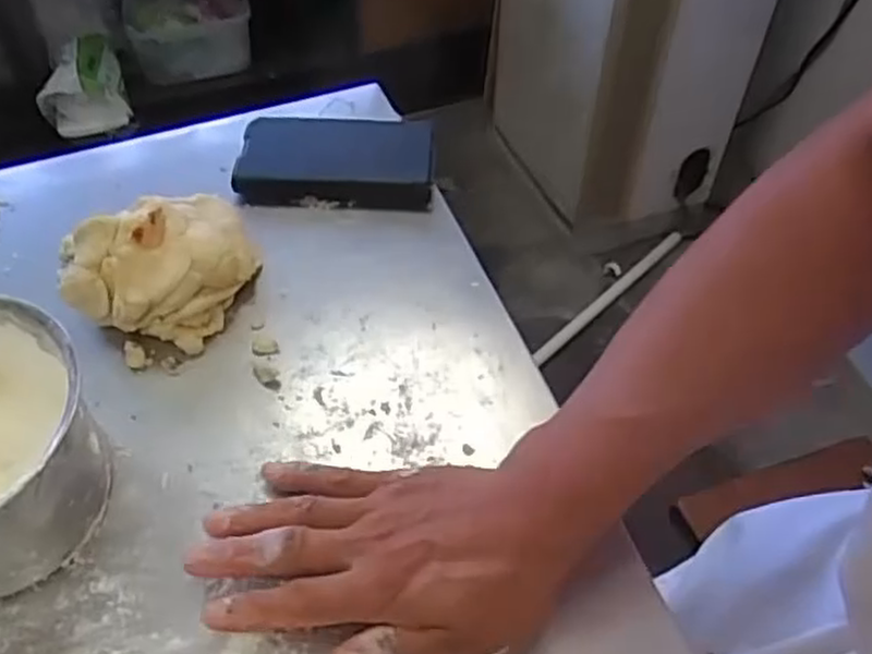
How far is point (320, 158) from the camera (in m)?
0.617
